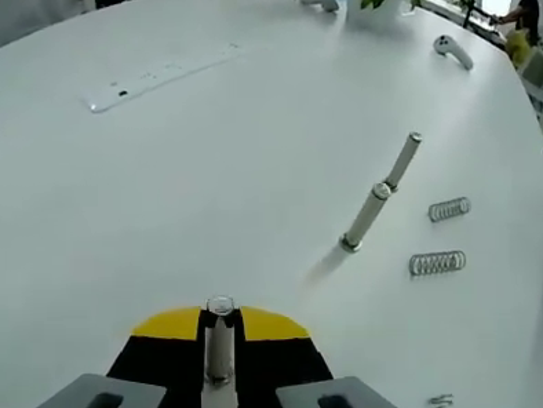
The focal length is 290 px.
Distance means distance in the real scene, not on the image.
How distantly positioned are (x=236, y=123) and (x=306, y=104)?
95mm

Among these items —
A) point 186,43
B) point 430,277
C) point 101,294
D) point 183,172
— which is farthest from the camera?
point 186,43

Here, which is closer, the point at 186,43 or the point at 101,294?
the point at 101,294

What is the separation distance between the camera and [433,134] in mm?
329

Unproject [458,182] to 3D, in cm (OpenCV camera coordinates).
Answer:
(20.9, -1.7, 27.4)

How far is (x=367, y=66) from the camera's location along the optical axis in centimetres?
44.0

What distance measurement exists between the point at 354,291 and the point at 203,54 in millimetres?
392

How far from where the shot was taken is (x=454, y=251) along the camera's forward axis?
0.678ft

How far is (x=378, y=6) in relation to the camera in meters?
0.554

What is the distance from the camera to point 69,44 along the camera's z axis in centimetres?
42.0

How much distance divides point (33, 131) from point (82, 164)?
0.361 feet

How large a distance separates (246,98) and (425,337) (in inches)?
11.68

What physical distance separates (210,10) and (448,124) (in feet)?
1.963

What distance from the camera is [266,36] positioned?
0.478 m

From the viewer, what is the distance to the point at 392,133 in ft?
1.030

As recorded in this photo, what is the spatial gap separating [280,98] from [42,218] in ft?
0.925

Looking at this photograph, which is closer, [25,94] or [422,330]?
[422,330]

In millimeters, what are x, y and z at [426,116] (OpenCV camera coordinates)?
(223, -115, 356)

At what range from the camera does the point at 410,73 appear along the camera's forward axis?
0.457 metres

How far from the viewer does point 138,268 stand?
17.5cm

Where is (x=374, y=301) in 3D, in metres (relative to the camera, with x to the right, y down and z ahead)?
(0.071, 0.066, 0.182)

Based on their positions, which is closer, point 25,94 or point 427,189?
point 427,189

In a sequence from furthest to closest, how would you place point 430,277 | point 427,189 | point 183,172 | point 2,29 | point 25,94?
point 2,29 → point 25,94 → point 427,189 → point 183,172 → point 430,277
